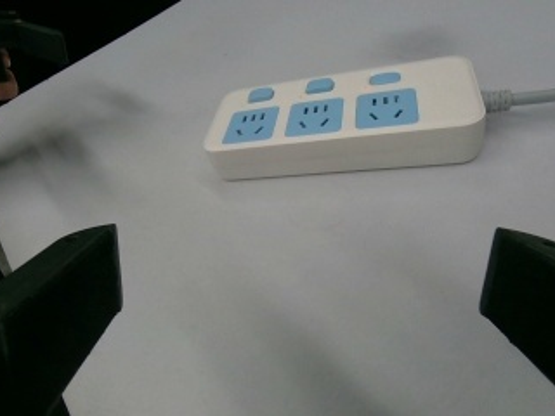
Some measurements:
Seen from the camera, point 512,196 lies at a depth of 20 cm.
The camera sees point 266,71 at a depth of 35 cm.
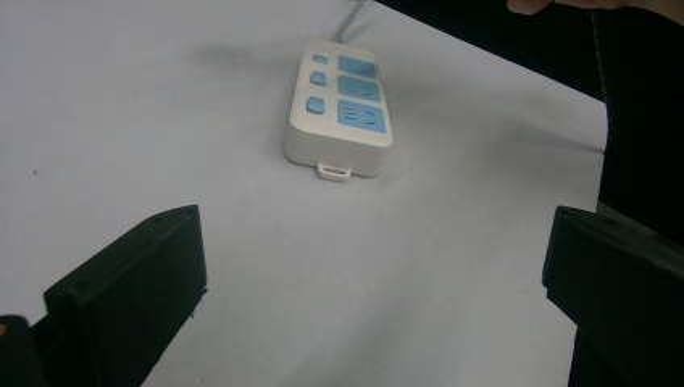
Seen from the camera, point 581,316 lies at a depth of 7 cm.
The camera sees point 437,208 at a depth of 24 cm.
